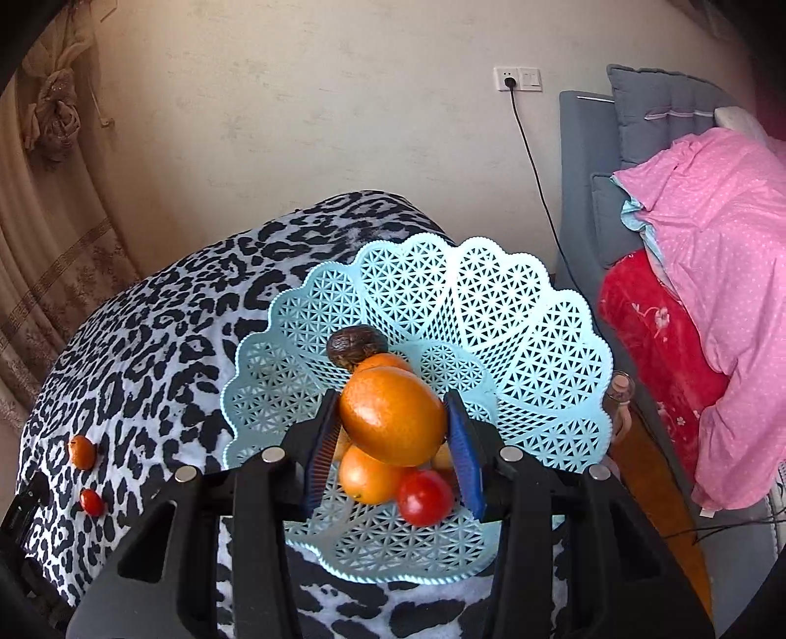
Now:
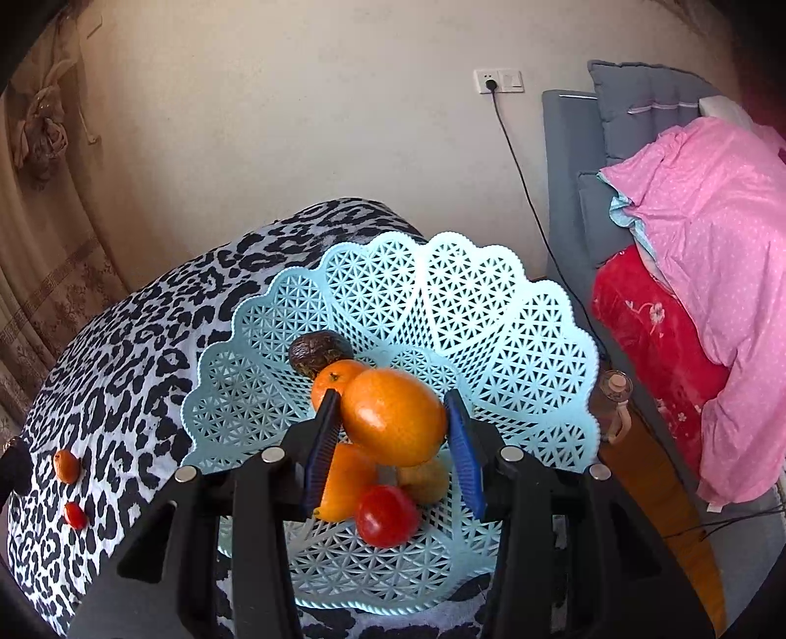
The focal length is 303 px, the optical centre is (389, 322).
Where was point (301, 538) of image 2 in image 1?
[343, 520]
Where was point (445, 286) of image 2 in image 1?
[474, 287]
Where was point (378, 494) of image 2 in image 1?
[417, 478]
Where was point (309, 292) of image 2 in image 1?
[343, 286]
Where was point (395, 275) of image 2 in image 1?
[427, 274]
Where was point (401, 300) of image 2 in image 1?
[431, 298]
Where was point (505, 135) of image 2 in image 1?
[521, 133]
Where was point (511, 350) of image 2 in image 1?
[534, 350]
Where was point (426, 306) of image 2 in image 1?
[455, 305]
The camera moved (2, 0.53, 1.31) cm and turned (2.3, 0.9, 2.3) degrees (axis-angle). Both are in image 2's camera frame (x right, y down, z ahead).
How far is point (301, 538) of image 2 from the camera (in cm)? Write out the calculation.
Match in image 1: (343, 520)
Lens distortion: too large to triangulate
Depth by eye ~ 11.0 cm
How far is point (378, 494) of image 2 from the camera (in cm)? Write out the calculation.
Match in image 1: (417, 478)
Lens distortion: too large to triangulate
Depth by eye ~ 10.9 cm
